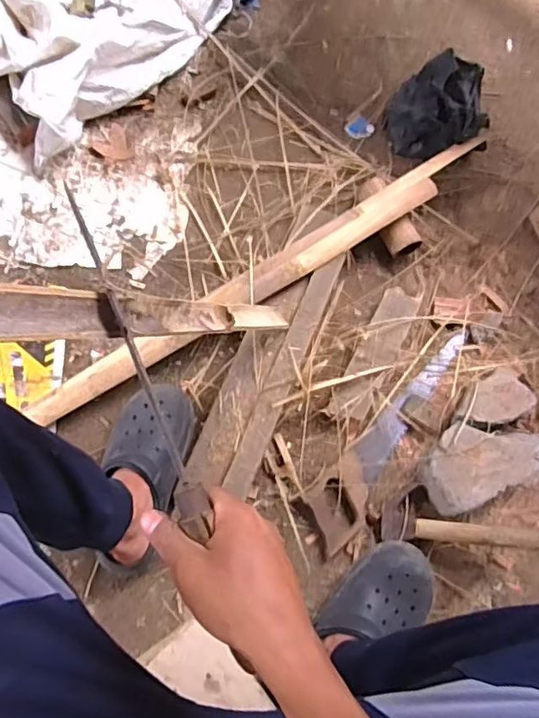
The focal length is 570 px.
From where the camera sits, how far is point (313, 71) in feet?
3.56

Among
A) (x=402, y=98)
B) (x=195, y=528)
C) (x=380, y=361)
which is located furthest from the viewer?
(x=402, y=98)

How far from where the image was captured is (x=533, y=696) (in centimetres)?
39.9

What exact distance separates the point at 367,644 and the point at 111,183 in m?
0.82

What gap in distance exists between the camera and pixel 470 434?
0.83 m

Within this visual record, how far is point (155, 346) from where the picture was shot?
2.828 ft

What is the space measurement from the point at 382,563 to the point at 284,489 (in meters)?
0.17

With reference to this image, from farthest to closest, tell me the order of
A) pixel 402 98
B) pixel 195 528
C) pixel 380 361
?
pixel 402 98
pixel 380 361
pixel 195 528

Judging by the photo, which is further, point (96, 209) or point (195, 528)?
point (96, 209)

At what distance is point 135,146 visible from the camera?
39.91 inches

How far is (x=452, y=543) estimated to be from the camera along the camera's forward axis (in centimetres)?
85.1

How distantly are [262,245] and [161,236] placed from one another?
0.17 meters

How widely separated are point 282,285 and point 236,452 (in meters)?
0.27

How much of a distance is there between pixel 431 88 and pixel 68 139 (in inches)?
24.10

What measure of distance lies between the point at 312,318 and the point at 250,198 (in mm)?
266

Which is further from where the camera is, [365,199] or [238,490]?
[365,199]

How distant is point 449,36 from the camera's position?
3.729 ft

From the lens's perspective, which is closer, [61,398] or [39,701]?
[39,701]

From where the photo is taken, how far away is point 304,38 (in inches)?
43.29

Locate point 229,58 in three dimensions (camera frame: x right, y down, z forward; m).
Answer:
(-0.074, -0.542, 1.046)

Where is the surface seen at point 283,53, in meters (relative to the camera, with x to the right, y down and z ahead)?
(0.023, -0.569, 1.089)

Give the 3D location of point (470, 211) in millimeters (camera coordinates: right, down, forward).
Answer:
(349, -256, 1028)

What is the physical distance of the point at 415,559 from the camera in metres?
0.77
